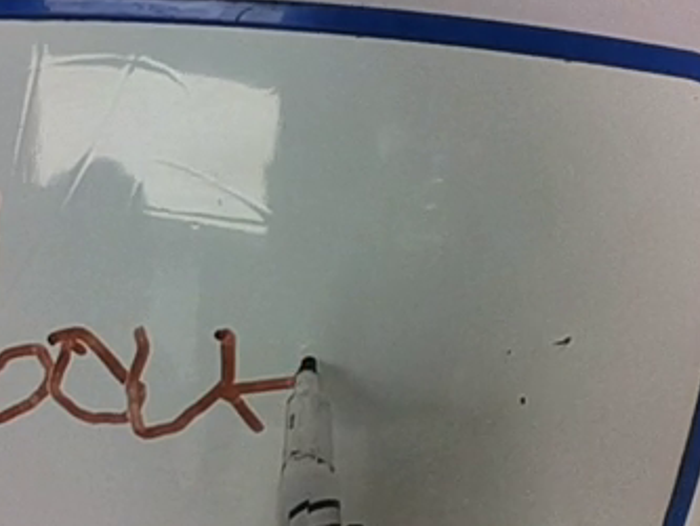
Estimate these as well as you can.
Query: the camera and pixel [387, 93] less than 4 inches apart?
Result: no
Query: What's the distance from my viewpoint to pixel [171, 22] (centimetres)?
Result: about 13.0 centimetres
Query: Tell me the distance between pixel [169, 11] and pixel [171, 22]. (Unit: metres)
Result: about 0.002 metres
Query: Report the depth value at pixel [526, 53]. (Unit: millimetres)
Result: about 134 millimetres
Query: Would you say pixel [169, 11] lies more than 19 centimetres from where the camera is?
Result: no
